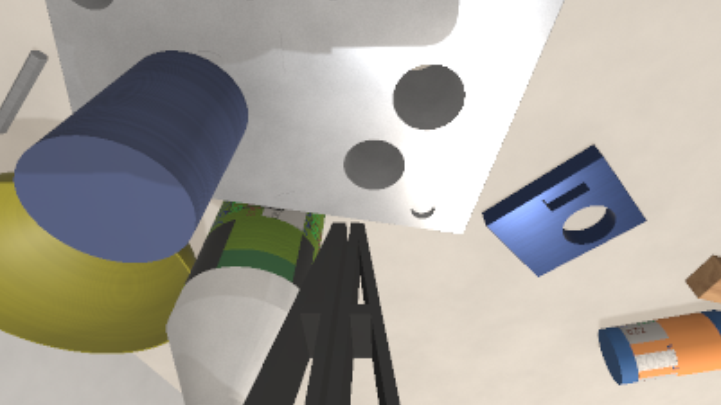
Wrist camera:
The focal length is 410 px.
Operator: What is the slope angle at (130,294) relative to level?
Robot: 44 deg.
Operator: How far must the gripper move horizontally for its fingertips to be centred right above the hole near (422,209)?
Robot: 3.1 inches.
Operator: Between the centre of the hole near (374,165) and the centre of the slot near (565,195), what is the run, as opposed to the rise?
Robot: 6.0 inches.
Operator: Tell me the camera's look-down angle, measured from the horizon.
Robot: 50 deg.
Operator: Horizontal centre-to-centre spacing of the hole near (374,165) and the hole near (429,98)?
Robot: 1.7 inches.
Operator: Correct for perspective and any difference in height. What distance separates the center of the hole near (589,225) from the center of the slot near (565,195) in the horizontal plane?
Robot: 1.6 inches.
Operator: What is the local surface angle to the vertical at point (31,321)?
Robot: 19 deg.
